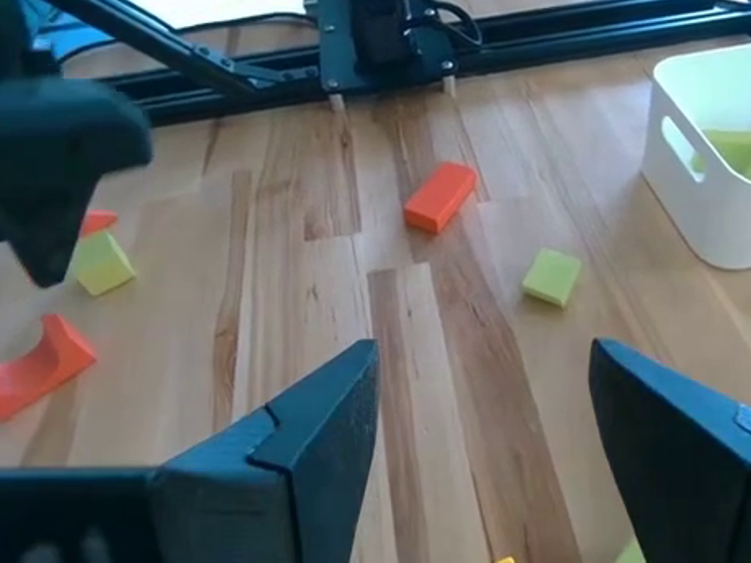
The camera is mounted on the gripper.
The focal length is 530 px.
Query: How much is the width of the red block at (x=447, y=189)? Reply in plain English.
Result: My estimate is 0.032 m.
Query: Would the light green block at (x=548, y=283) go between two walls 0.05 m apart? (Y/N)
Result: Y
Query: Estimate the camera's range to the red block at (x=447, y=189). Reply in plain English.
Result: Roughly 0.406 m.
